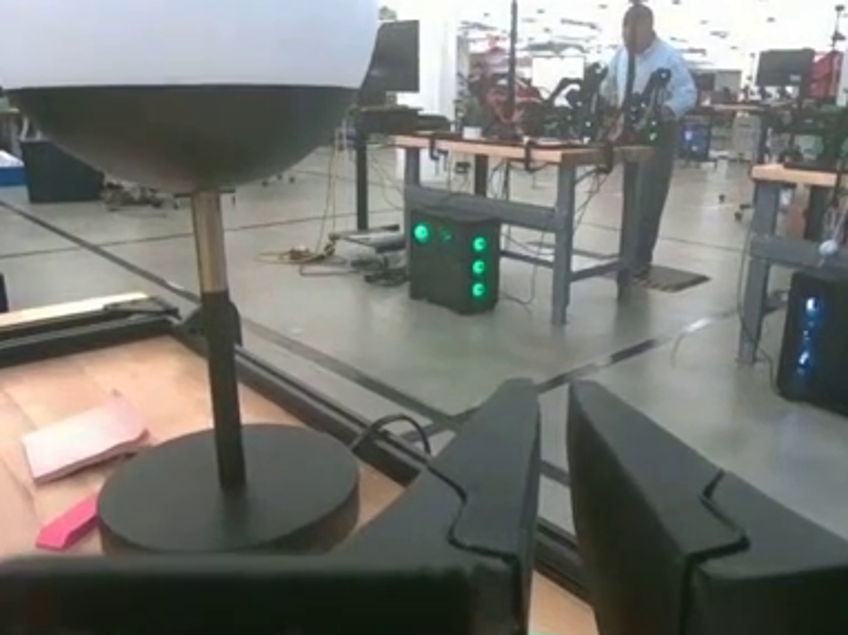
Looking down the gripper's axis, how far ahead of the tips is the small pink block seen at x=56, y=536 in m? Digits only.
0.246
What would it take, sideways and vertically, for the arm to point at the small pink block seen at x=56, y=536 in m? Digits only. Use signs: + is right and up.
(-0.260, -0.214)
